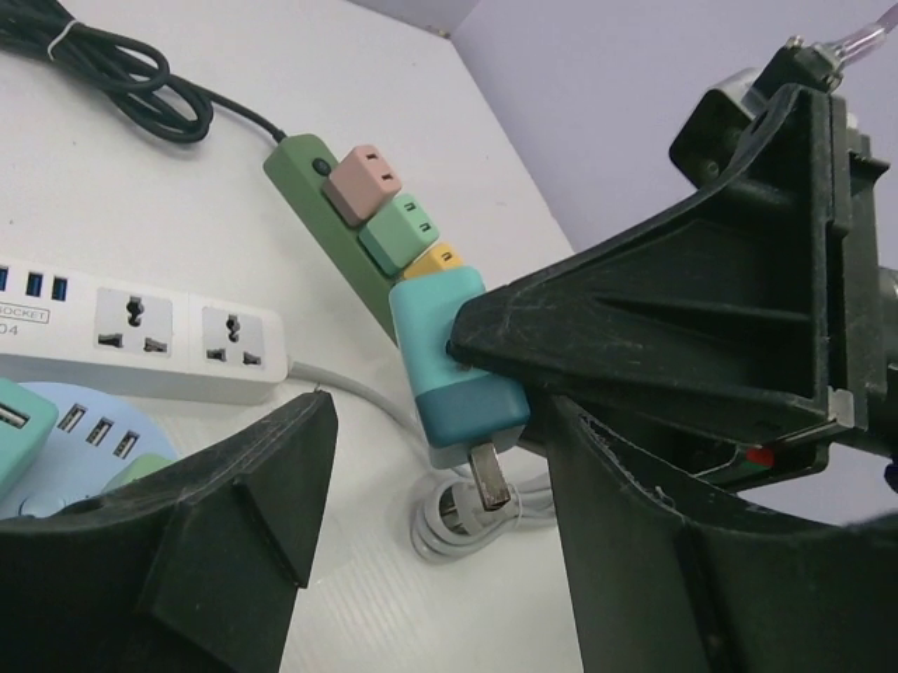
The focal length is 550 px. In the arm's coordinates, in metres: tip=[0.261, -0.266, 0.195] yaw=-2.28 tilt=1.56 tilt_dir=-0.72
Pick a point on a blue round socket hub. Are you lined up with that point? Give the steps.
Blue round socket hub: pixel (101, 433)
Going straight down, the gripper lands at: (438, 401)
Offset right in the image ≈ -0.057 m
Offset up in the image ≈ 0.031 m (measured parallel to the ground, though from here the point appears below the landing spot)
Image right, in the arm's axes = (cos(yaw), sin(yaw)) = (cos(-2.28), sin(-2.28)) = (-0.651, -0.759)
Image up, in the arm's axes = (-sin(yaw), cos(yaw)) = (0.759, -0.651)
Move = offset right × image right + offset up × image up = -0.057 × (-0.651, -0.759) + 0.031 × (0.759, -0.651) = (0.061, 0.023) m
Target = tip + move = (0.261, -0.266) + (0.061, 0.023) = (0.322, -0.243) m
Length of the move = √(0.061² + 0.023²) = 0.065 m
Lined up (within 0.02 m)? 0.065 ≥ 0.02, so no
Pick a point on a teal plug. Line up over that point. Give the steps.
Teal plug: pixel (30, 417)
Going straight down, the gripper lands at: (438, 401)
Offset right in the image ≈ -0.083 m
Offset up in the image ≈ 0.011 m (measured parallel to the ground, though from here the point appears below the landing spot)
Image right, in the arm's axes = (cos(yaw), sin(yaw)) = (cos(-2.28), sin(-2.28)) = (-0.651, -0.759)
Image up, in the arm's axes = (-sin(yaw), cos(yaw)) = (0.759, -0.651)
Move = offset right × image right + offset up × image up = -0.083 × (-0.651, -0.759) + 0.011 × (0.759, -0.651) = (0.062, 0.056) m
Target = tip + move = (0.261, -0.266) + (0.062, 0.056) = (0.323, -0.210) m
Length of the move = √(0.062² + 0.056²) = 0.084 m
Lined up before the move (within 0.02 m)? 0.084 ≥ 0.02, so no
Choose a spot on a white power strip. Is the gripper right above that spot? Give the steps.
White power strip: pixel (117, 337)
Going straight down, the gripper lands at: (438, 401)
Offset right in the image ≈ -0.069 m
Offset up in the image ≈ 0.079 m
Image right, in the arm's axes = (cos(yaw), sin(yaw)) = (cos(-2.28), sin(-2.28)) = (-0.651, -0.759)
Image up, in the arm's axes = (-sin(yaw), cos(yaw)) = (0.759, -0.651)
Move = offset right × image right + offset up × image up = -0.069 × (-0.651, -0.759) + 0.079 × (0.759, -0.651) = (0.105, 0.001) m
Target = tip + move = (0.261, -0.266) + (0.105, 0.001) = (0.366, -0.265) m
Length of the move = √(0.105² + 0.001²) = 0.105 m
Lined up (within 0.02 m)? 0.105 ≥ 0.02, so no
